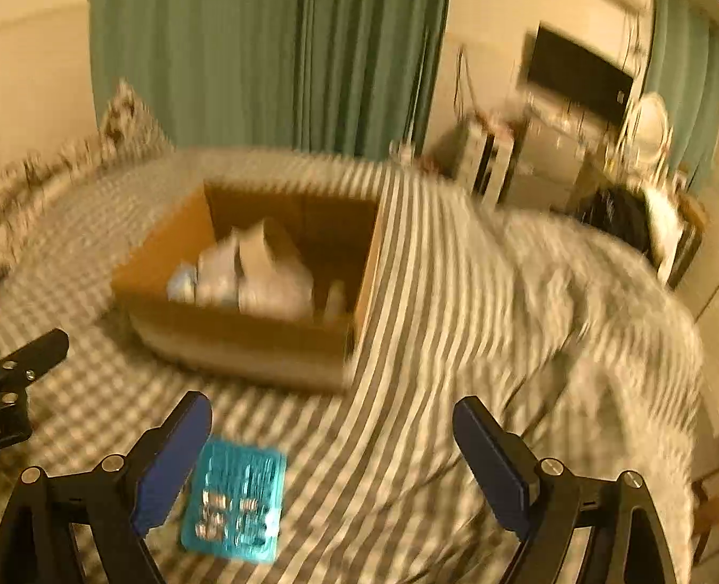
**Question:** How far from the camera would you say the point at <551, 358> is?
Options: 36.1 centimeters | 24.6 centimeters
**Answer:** 36.1 centimeters

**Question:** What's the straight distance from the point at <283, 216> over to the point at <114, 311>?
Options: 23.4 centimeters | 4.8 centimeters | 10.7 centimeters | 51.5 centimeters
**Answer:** 23.4 centimeters

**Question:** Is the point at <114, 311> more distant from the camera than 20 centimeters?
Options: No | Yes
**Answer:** Yes

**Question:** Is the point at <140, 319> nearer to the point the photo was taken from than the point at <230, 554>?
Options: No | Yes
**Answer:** No

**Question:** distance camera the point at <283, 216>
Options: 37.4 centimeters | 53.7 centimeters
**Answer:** 37.4 centimeters

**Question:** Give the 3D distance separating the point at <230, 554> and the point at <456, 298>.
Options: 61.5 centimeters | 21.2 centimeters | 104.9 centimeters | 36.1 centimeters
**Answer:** 36.1 centimeters

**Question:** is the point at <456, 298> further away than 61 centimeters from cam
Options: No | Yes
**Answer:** No

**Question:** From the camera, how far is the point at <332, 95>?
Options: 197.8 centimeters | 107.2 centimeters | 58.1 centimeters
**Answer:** 197.8 centimeters

